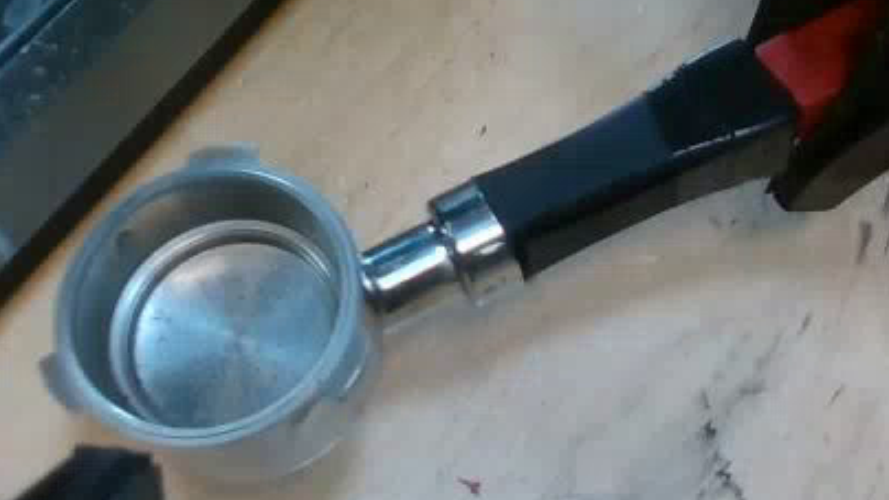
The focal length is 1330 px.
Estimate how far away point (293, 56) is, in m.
0.38
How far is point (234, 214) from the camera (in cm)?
31.2
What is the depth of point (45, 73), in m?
0.31
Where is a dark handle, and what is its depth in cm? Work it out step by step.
Position in the image: (714, 128)
Opposite edges: (506, 236), (784, 90)
Span in pixels = sqrt((784 - 506)^2 + (236 - 90)^2) = 314 px
Actual span ≈ 7.0 cm
Distance from the camera = focal length * actual span / span in pixels = 1330 * 7.0 / 314 = 29.6 cm
